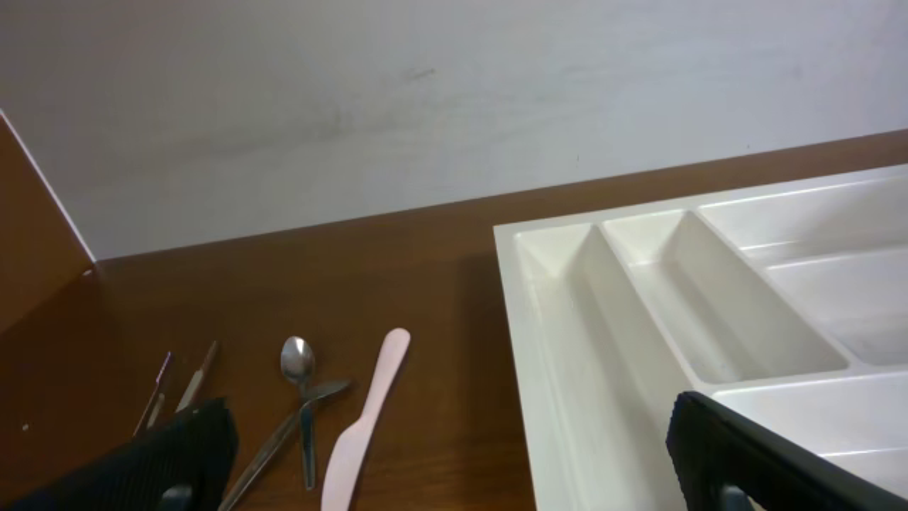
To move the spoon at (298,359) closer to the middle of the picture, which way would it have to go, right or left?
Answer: right
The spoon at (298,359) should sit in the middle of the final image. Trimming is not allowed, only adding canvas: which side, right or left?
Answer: left
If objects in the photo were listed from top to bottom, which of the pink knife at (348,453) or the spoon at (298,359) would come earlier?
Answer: the spoon
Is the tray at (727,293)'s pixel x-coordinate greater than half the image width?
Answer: yes
